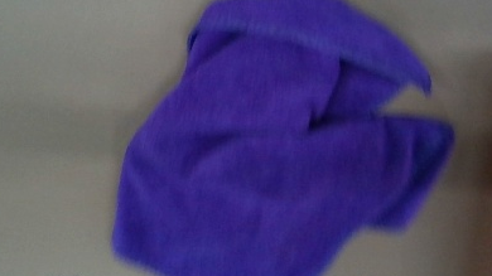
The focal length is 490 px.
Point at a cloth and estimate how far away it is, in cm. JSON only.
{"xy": [269, 158], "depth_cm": 27.9}
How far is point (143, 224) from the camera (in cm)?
33.3
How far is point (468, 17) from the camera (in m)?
0.275
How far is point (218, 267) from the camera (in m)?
0.341
